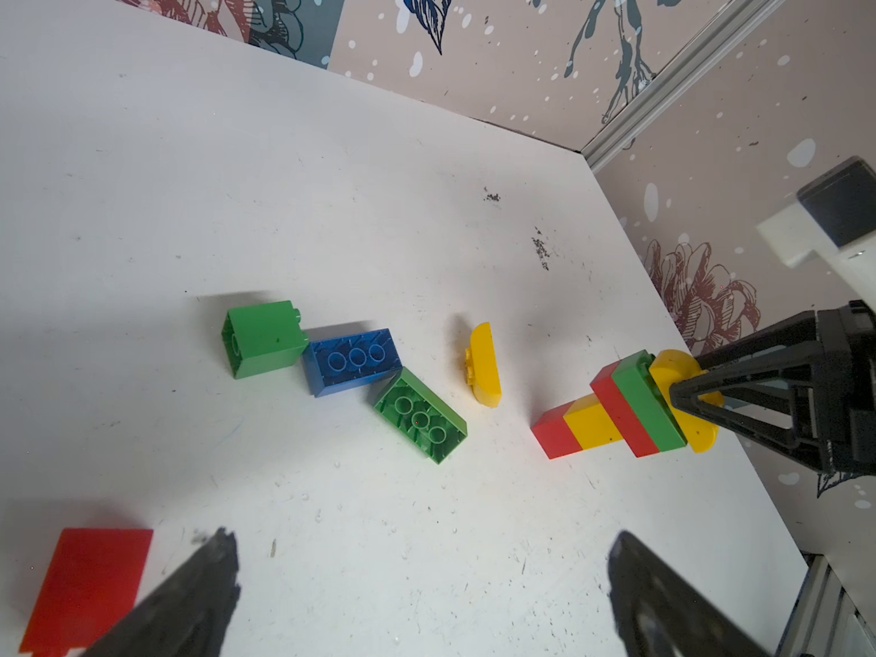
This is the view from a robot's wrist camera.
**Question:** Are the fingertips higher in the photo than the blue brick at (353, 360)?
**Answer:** no

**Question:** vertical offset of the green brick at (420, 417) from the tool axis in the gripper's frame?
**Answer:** down: 8.6 cm

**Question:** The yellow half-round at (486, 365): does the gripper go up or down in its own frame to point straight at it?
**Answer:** down

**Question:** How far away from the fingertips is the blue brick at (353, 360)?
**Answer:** approx 19.2 cm

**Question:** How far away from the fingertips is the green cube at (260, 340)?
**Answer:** approx 16.9 cm

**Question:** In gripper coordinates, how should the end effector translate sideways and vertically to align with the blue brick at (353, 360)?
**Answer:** left: 4.8 cm / down: 5.4 cm

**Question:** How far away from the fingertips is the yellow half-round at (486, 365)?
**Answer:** approx 23.1 cm

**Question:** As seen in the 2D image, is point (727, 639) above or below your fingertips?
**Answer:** below

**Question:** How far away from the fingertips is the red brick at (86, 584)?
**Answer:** approx 14.9 cm

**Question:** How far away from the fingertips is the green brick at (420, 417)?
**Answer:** approx 18.0 cm

